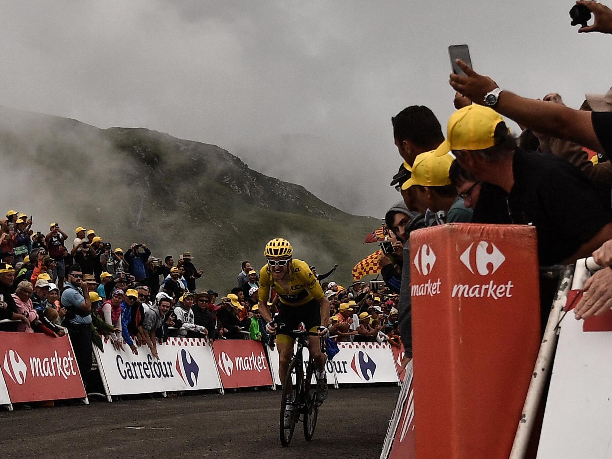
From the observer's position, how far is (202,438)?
366 inches

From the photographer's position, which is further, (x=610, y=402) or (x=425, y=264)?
(x=425, y=264)

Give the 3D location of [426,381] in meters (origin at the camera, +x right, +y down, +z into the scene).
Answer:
(0.42, 0.54, 3.04)

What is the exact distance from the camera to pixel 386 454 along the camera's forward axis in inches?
183

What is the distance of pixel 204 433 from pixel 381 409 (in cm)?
520

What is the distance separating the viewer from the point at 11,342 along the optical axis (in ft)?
43.8

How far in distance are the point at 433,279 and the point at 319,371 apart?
285 inches

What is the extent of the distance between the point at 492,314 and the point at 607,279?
1.32 ft

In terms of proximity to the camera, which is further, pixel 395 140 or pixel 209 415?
pixel 209 415

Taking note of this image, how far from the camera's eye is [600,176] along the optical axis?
426 cm

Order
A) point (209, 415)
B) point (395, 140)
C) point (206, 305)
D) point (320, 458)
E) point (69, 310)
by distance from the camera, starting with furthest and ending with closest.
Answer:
point (206, 305)
point (69, 310)
point (209, 415)
point (320, 458)
point (395, 140)

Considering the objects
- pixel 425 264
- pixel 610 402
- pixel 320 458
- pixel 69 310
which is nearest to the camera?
pixel 610 402

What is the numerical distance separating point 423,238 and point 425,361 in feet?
1.43

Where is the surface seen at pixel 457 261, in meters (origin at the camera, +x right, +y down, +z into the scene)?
(0.50, 0.11, 2.88)

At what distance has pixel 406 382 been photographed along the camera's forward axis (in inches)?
186

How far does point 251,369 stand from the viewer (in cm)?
1986

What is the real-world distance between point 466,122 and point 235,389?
54.1 ft

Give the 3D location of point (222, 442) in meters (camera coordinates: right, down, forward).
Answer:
(-0.87, 2.22, 9.02)

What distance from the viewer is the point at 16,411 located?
41.9 feet

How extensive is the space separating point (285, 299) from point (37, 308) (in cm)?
624

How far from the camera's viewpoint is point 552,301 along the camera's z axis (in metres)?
2.95

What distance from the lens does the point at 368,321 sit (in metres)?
24.8

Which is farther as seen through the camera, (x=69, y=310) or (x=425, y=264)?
(x=69, y=310)
